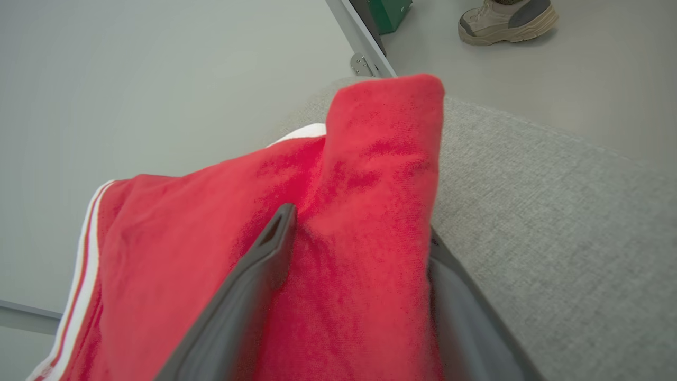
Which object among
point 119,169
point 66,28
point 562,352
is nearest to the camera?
point 562,352

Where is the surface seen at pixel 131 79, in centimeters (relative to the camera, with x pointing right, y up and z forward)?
(-32.2, 17.0, 40.2)

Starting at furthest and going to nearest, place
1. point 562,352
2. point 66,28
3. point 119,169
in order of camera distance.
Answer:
1. point 119,169
2. point 66,28
3. point 562,352

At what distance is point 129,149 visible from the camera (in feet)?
1.490

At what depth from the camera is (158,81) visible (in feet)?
1.370

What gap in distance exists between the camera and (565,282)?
0.091m

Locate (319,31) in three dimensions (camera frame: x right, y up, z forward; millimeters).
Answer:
(-34, 294, 491)

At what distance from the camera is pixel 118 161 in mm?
456

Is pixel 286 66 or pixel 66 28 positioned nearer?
pixel 66 28

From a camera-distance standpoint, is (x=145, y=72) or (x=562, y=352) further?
(x=145, y=72)

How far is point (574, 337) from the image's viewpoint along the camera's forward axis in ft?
0.271

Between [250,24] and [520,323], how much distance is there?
0.513 m

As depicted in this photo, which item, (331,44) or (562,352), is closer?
(562,352)

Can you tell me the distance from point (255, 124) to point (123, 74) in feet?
0.714

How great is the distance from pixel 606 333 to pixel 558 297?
16mm

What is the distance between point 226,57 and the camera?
0.442 metres

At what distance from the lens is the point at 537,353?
0.278 ft

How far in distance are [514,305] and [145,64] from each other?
0.529 m

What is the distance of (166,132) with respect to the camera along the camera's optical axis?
1.526 feet

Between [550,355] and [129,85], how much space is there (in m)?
0.557

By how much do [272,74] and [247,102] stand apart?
0.071 meters

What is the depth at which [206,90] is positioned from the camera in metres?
0.456

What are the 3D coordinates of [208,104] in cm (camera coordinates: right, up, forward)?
(-23.2, 15.0, 47.0)
